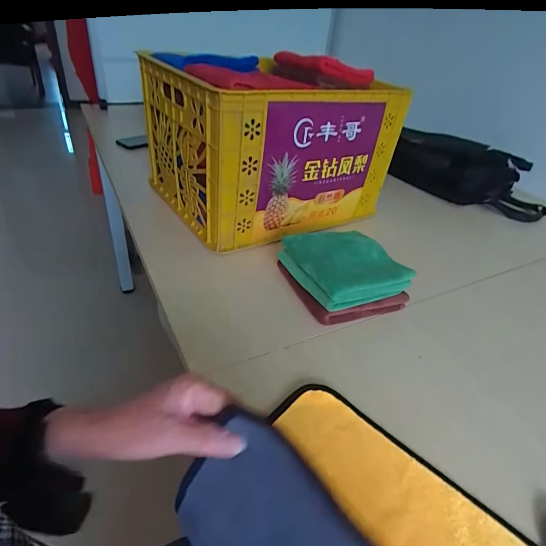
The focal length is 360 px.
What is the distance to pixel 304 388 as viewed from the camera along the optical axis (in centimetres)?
44.4

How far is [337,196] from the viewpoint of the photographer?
2.724 ft

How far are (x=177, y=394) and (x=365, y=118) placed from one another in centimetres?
69.0

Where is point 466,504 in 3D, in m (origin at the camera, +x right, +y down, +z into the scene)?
(0.195, 0.234, 0.361)

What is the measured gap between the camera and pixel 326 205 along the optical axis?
0.825 meters

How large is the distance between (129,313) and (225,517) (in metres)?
1.896

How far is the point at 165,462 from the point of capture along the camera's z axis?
62.7cm

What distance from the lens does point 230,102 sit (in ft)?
1.946

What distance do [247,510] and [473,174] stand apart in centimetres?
118.9

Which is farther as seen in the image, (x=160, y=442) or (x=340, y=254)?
(x=340, y=254)

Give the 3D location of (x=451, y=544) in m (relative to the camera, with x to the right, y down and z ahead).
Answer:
(0.165, 0.251, 0.330)

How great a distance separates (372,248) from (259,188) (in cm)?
23.9

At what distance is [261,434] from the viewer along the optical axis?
251mm

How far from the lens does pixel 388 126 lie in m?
0.820

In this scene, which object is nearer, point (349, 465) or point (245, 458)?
point (245, 458)

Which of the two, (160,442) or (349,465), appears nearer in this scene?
(160,442)

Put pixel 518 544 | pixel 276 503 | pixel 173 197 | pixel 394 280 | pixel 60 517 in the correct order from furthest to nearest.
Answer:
pixel 173 197 → pixel 394 280 → pixel 518 544 → pixel 60 517 → pixel 276 503

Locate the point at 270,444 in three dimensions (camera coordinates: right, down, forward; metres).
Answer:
(-0.002, 0.118, 0.246)

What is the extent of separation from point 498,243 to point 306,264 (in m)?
0.598

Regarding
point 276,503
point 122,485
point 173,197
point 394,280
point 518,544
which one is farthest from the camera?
point 173,197

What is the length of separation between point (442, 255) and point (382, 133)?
0.309 meters

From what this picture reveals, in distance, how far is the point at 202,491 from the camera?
281 millimetres

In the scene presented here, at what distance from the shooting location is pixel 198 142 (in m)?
0.701
